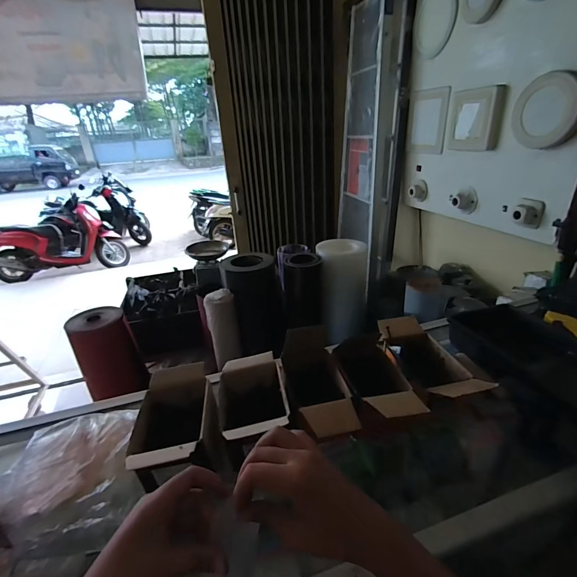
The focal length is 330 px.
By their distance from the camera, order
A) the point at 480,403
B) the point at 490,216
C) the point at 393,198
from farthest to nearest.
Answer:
the point at 393,198, the point at 490,216, the point at 480,403

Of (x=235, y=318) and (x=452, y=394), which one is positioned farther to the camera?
(x=235, y=318)

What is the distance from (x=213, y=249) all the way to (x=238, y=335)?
33.91 inches

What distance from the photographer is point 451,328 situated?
27.03 inches

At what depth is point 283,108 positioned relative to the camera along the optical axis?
2.388 meters

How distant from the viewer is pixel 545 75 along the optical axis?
102.0 centimetres

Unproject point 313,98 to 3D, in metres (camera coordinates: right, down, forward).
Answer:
(0.184, -1.403, 2.446)

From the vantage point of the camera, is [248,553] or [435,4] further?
[435,4]

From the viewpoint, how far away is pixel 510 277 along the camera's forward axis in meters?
1.499

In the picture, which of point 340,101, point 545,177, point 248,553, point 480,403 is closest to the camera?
point 248,553

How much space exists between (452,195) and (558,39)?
0.577 m

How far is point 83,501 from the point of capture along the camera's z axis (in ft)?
1.358

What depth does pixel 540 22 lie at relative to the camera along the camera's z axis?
102.8 cm

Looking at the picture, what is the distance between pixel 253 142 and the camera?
236.1cm

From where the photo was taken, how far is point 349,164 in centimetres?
205.4

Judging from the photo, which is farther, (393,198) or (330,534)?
(393,198)

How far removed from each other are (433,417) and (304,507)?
0.320 metres

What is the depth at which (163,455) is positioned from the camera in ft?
1.258

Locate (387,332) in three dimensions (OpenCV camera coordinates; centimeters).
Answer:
(18.5, 8.3, 62.1)

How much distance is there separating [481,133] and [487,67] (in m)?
0.241

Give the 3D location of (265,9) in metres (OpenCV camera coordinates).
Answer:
(-0.152, -1.827, 2.164)

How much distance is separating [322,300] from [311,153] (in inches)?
57.78

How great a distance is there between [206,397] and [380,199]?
5.395ft
